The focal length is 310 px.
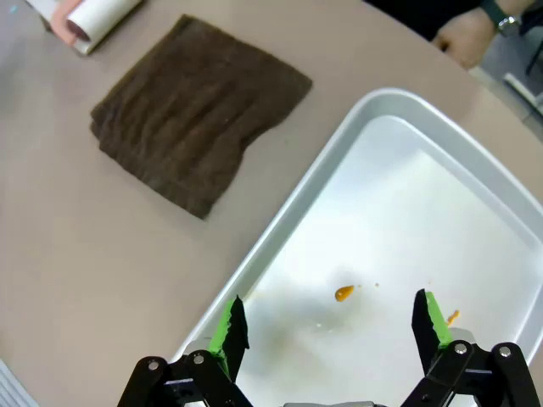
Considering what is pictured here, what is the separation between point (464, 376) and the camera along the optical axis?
0.075 m

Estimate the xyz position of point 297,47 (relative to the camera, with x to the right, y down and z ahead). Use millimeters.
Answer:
(30, -164, 278)

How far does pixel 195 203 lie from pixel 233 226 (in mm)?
37

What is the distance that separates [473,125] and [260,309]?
0.911 feet

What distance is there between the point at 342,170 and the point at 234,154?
91 mm

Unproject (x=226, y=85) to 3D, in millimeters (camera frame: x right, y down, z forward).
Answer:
(-37, -116, 263)

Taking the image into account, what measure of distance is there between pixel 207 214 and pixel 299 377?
15.6cm

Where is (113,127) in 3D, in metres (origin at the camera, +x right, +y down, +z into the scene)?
(-0.144, -0.080, 0.258)

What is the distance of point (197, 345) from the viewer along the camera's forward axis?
0.098 metres

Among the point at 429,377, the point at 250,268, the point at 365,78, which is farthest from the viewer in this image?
the point at 365,78

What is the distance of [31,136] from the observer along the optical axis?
0.892ft

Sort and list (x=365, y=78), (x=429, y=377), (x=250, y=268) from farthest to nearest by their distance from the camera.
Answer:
(x=365, y=78) > (x=250, y=268) > (x=429, y=377)

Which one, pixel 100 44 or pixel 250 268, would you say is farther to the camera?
pixel 100 44

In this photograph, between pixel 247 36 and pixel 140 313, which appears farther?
pixel 247 36

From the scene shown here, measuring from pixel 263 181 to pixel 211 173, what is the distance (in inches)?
1.71

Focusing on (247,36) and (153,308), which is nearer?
(153,308)

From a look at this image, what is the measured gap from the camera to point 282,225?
23.2cm

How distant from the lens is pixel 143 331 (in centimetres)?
23.8

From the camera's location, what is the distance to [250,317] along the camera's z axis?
0.238 m

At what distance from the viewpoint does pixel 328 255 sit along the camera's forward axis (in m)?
0.245

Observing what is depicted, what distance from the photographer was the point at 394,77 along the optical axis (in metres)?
0.272

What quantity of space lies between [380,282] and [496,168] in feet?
0.530

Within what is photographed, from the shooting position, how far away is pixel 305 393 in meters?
0.227
